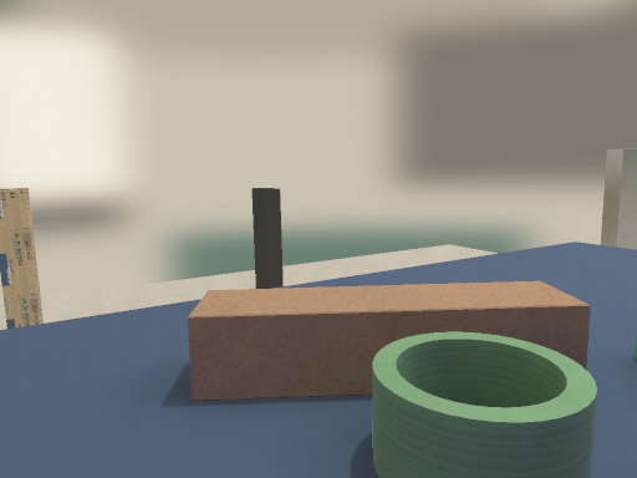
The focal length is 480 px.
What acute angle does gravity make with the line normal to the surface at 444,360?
roughly 90°
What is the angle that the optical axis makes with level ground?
roughly 9°
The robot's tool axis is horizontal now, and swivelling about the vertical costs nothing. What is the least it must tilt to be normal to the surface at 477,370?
roughly 0°
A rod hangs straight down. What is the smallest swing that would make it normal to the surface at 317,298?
roughly 0°
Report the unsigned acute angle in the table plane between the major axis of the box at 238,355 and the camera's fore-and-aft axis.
roughly 88°
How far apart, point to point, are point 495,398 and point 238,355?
roughly 6 inches
